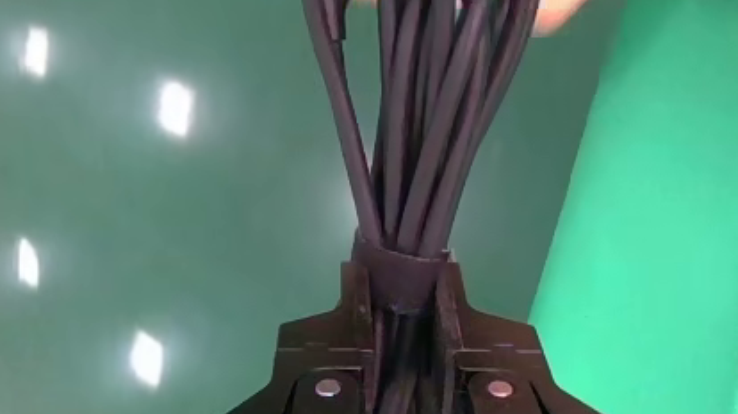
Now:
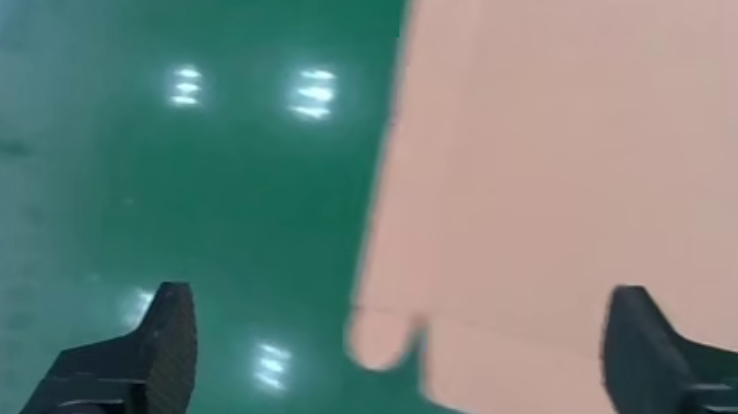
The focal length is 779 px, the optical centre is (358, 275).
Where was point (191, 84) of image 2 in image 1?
out of view
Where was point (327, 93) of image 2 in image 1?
out of view
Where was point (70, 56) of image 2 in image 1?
out of view
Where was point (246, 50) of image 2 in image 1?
out of view
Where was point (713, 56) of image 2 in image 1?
out of view
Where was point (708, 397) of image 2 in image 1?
on the gripper
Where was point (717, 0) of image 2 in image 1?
out of view
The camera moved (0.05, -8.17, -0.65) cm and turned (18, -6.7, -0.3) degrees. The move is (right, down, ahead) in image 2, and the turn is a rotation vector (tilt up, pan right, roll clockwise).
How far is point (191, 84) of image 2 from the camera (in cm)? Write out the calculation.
Same point in image 1: out of view, so can't triangulate
Depth by eye ≈ 74.6 cm
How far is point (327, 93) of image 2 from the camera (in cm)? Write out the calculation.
Same point in image 1: out of view, so can't triangulate
Depth by eye ≈ 59.9 cm
